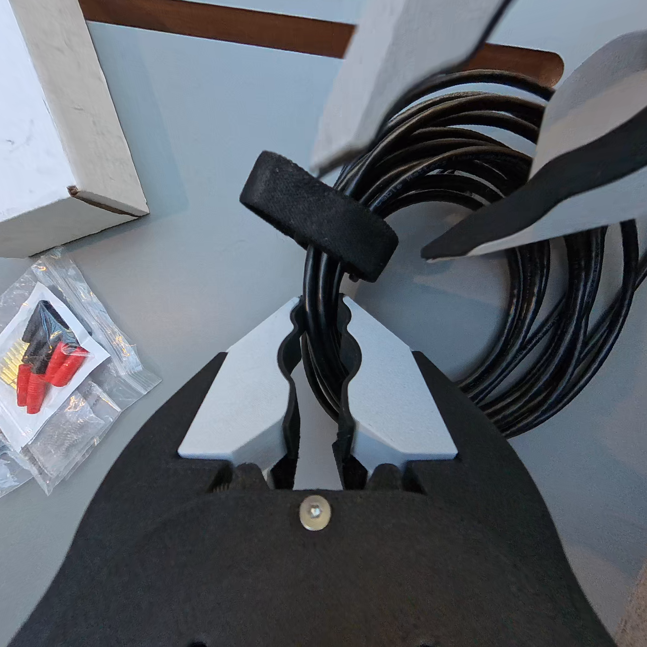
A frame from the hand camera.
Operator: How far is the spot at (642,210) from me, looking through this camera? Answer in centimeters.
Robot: The spot at (642,210) sits about 7.0cm away.
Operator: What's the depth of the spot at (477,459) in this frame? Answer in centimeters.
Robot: Roughly 6.2cm.
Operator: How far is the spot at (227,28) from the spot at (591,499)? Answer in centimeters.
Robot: They're about 41.7cm apart.
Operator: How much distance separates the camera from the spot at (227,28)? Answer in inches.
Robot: 7.1in, roughly.
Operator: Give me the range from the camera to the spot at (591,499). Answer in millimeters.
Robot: Estimated at 199mm.
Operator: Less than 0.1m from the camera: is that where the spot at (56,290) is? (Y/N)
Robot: N
